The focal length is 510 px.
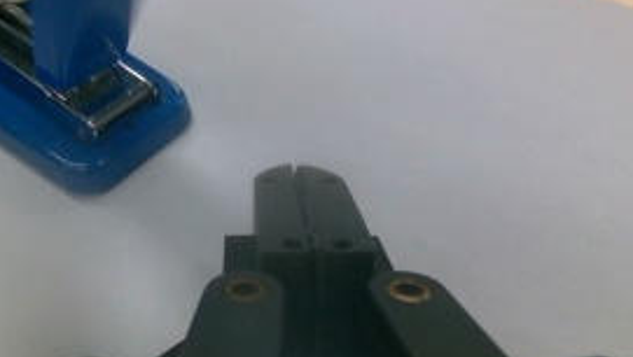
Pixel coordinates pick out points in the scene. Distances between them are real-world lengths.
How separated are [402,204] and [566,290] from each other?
1.91 inches

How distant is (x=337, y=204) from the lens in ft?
0.28

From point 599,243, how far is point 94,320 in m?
0.14

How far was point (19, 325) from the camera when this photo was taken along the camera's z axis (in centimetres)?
11.5

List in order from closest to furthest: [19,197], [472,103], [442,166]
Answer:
1. [19,197]
2. [442,166]
3. [472,103]

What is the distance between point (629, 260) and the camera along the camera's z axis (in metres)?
0.16

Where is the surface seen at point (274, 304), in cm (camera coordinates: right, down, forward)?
(-0.5, 1.6, 6.4)

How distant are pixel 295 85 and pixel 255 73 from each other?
16 millimetres

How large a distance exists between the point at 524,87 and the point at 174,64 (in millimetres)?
132

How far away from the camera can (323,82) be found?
0.19 m

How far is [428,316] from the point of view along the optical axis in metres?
0.07

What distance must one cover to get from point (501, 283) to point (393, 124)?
0.206 feet

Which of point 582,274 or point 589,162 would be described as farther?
point 589,162

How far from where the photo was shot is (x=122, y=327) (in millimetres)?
119

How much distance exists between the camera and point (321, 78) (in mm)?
191

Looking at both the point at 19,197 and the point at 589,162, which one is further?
the point at 589,162

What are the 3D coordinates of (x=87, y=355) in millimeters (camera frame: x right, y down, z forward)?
(-54, 42, 113)

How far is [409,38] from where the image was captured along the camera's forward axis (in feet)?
0.70

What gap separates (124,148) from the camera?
5.59 inches

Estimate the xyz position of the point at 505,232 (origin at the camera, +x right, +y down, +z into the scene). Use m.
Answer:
(0.055, 0.016, 0.157)

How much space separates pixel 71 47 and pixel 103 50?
1.3 cm

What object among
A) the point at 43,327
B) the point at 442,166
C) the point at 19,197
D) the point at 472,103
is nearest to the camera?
the point at 43,327

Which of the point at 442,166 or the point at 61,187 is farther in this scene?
the point at 442,166
